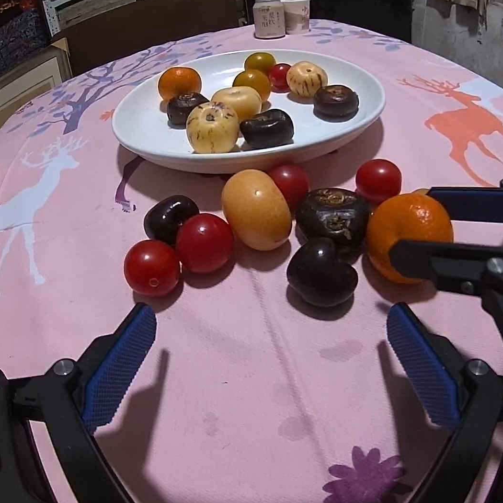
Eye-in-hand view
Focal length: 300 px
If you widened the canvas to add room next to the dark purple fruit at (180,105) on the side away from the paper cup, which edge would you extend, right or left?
left

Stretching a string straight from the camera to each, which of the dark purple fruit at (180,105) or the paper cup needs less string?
the dark purple fruit

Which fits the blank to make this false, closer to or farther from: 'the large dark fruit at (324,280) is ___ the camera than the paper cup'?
farther from

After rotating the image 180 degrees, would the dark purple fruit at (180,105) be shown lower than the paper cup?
no

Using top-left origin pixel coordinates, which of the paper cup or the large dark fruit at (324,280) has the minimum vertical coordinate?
the paper cup

